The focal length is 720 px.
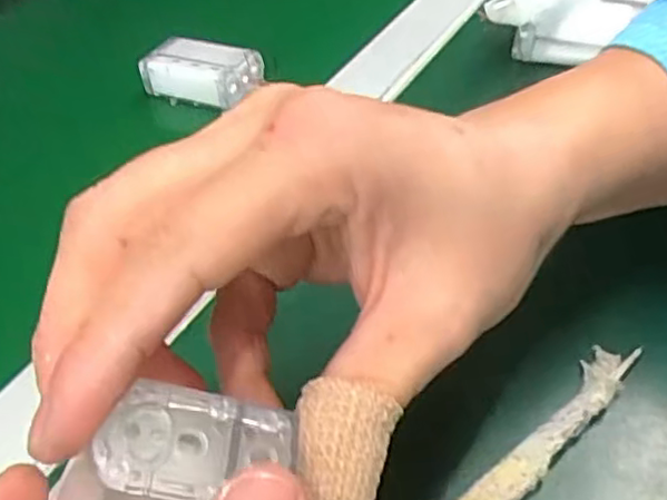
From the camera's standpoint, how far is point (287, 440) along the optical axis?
0.139 m

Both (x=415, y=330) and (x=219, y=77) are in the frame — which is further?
(x=219, y=77)

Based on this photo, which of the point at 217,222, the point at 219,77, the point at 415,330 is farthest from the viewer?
the point at 219,77

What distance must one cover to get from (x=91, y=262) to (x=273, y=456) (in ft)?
0.167

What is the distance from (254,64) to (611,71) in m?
0.222

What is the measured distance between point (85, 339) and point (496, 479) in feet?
0.461

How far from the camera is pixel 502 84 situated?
388 mm

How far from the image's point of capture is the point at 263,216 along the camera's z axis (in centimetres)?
13.0

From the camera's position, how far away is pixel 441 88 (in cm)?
39.0

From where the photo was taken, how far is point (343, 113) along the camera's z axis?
14.1 centimetres

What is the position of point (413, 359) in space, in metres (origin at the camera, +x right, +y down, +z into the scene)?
(0.017, 0.023, 0.148)

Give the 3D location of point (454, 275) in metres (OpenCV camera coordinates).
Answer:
(0.026, 0.005, 0.150)

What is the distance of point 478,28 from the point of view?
395 mm

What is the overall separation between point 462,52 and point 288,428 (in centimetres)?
30.5

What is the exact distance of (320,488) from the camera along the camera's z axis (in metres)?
0.132

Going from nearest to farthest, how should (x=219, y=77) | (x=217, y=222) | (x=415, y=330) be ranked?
(x=217, y=222) → (x=415, y=330) → (x=219, y=77)

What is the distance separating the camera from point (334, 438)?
0.137 metres

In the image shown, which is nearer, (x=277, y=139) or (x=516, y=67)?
(x=277, y=139)

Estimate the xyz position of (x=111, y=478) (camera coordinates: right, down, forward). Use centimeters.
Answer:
(-3.8, 3.9, 12.4)

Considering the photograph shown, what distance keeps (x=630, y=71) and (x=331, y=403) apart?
0.147m

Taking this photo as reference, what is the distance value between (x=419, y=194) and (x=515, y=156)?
0.034 m

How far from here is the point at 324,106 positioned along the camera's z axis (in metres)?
0.140
